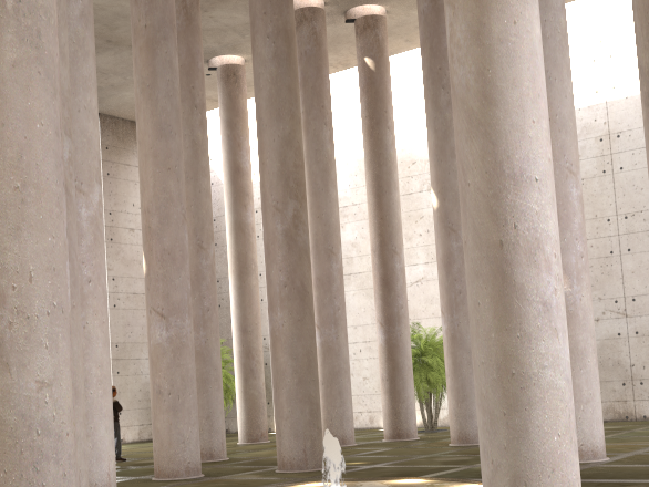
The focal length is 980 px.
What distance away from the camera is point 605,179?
84.5 feet

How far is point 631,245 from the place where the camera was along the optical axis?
82.7 ft

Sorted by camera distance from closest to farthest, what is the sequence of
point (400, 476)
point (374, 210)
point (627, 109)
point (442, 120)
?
point (400, 476) → point (442, 120) → point (374, 210) → point (627, 109)

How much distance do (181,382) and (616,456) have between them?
23.4 ft

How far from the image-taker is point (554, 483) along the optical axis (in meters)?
7.76

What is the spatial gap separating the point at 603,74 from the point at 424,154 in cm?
550

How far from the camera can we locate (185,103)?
20.9m

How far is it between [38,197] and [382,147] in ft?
53.7

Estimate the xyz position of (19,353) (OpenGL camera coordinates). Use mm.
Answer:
(-2437, -879, -7734)

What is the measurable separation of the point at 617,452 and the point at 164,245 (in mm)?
8311

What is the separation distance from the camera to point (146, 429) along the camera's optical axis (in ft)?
102

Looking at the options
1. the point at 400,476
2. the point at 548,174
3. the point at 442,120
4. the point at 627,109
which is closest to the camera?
the point at 548,174

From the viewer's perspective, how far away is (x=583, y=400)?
48.8 ft

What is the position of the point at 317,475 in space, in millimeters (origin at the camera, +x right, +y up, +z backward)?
(-113, -3664, -15326)

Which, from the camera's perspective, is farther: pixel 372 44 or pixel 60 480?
pixel 372 44

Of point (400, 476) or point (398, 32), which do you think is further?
point (398, 32)

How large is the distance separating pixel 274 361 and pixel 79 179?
15.1 ft

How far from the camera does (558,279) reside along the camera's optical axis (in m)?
8.13

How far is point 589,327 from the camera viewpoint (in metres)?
15.1

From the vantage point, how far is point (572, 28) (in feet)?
87.5

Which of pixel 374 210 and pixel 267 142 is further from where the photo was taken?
pixel 374 210

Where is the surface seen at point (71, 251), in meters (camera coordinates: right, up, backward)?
(-3.01, -0.10, -11.62)

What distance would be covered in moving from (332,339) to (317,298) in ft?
3.33
